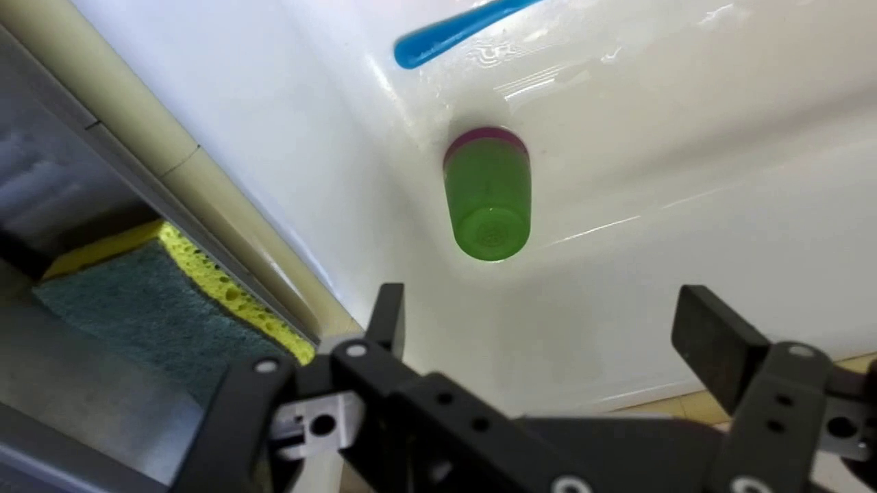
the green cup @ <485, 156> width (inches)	2.6
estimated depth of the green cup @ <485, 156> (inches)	15.4
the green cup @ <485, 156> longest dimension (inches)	4.4
